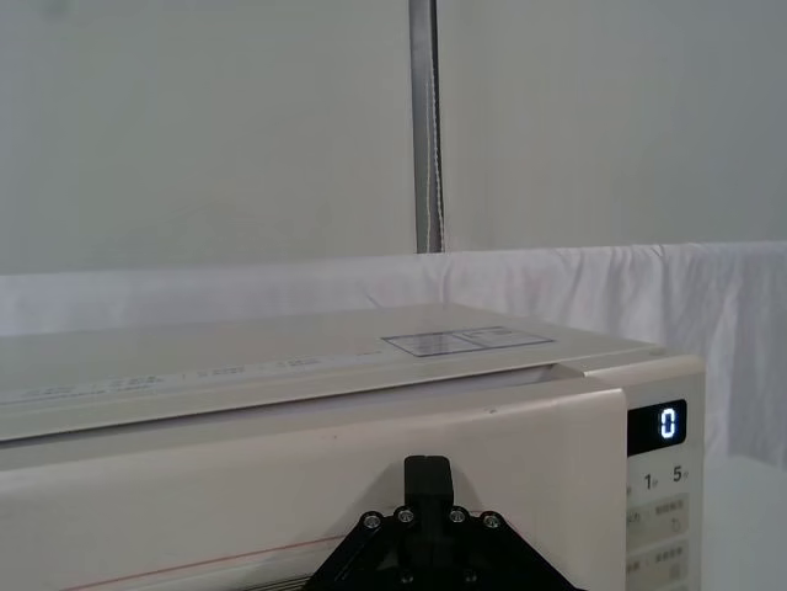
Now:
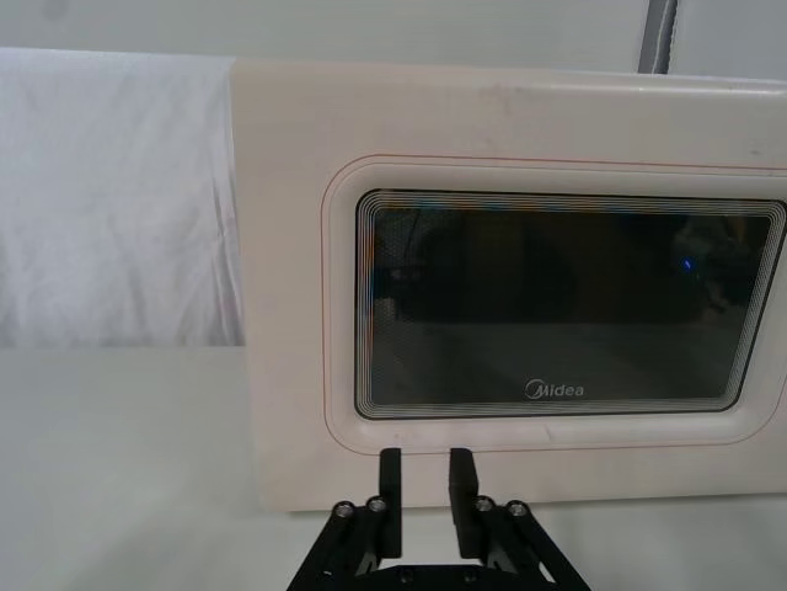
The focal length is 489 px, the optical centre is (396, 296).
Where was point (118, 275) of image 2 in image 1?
out of view
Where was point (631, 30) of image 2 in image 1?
[402, 198]
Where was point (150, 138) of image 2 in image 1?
out of view
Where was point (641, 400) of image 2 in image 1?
out of view
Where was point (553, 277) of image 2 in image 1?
out of view
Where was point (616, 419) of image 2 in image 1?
out of view
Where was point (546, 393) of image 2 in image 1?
out of view
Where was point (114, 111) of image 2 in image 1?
out of view
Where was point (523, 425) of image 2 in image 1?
out of view
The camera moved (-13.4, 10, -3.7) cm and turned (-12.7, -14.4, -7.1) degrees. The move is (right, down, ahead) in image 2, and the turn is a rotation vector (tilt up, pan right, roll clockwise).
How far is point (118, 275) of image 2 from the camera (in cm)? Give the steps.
Same point in image 1: out of view, so can't triangulate
Depth: about 57.2 cm
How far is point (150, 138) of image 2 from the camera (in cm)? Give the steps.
Same point in image 1: out of view, so can't triangulate
Depth: about 53.0 cm
